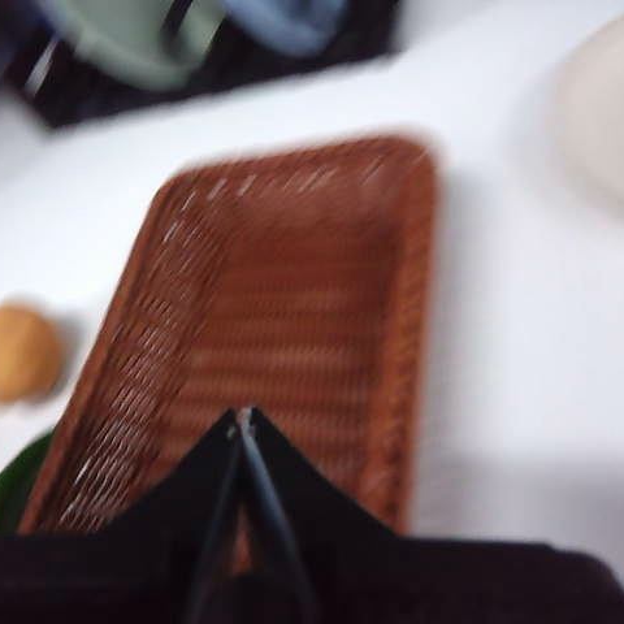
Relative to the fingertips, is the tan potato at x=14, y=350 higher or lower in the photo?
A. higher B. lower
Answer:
A.
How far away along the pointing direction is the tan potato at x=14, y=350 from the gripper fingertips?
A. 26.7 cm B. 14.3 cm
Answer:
A.
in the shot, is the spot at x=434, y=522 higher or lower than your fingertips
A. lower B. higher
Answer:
A.
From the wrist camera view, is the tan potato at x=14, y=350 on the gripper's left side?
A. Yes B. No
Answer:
A.
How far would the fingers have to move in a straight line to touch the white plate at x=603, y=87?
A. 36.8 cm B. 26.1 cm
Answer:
A.
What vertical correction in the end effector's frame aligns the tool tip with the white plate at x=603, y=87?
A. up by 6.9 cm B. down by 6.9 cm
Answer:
A.
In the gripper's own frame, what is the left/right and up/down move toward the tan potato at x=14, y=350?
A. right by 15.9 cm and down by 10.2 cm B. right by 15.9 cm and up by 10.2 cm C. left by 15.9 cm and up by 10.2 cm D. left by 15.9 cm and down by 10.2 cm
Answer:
D.
